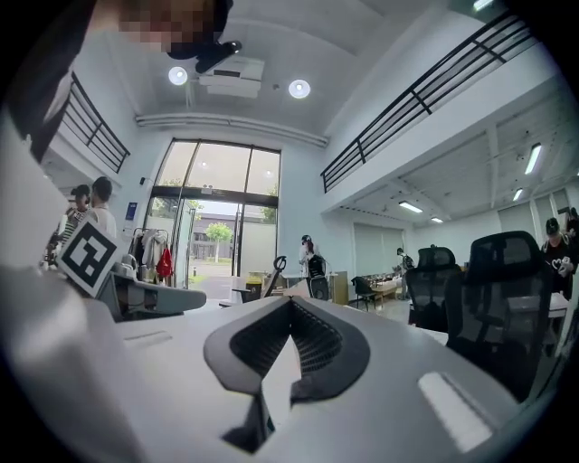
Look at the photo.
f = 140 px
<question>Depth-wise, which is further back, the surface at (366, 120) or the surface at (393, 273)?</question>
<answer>The surface at (393, 273)</answer>
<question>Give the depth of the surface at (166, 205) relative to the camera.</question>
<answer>2.79 m</answer>
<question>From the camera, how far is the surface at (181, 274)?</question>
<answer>2.86 m</answer>
